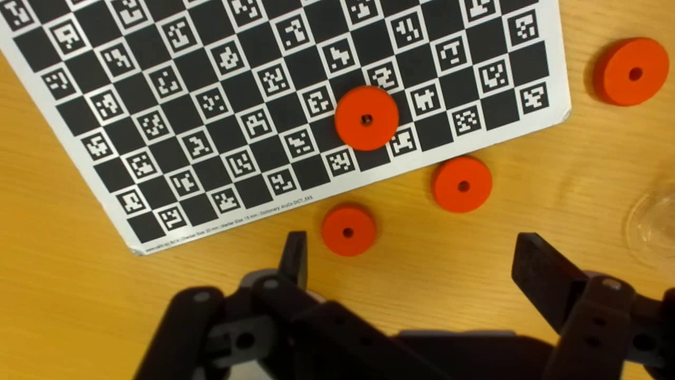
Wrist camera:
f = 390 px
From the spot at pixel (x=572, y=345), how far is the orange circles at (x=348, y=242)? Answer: 18.0 cm.
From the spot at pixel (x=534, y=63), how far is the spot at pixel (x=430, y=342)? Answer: 18.8 cm.
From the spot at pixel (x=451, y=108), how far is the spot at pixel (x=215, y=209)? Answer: 16.4 cm.
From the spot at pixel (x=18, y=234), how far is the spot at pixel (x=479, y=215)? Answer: 32.3 cm.
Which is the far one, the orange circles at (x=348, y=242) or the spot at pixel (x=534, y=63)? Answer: The orange circles at (x=348, y=242).
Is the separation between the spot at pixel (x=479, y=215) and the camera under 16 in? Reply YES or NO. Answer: YES.
